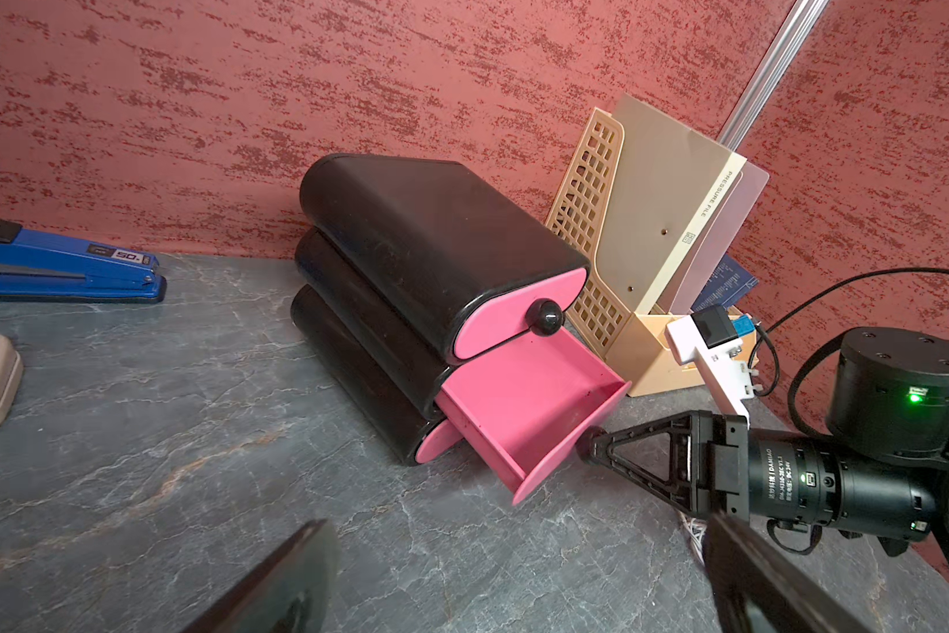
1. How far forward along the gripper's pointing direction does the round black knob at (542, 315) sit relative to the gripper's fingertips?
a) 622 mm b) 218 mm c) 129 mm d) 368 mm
b)
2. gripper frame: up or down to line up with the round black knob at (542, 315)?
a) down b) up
a)
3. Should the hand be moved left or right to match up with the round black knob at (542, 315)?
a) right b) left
a)
